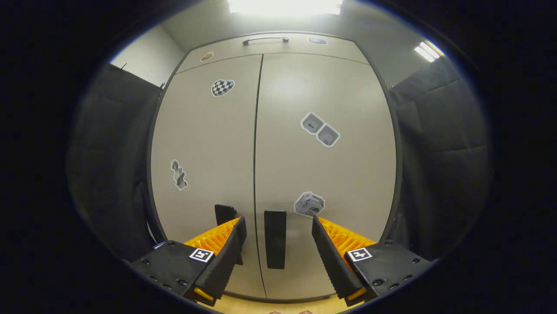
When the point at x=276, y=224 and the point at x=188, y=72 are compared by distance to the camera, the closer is the point at x=276, y=224.
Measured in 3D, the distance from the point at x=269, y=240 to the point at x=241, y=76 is 32.2 centimetres.
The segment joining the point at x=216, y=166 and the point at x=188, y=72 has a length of 30.7 centimetres.
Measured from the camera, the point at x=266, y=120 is 20.9 centimetres away.
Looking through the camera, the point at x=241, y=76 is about 22.0 centimetres away.
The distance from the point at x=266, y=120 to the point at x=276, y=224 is 17.3 centimetres.
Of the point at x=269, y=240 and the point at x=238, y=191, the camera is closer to the point at x=269, y=240.
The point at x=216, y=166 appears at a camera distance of 21.2 centimetres.
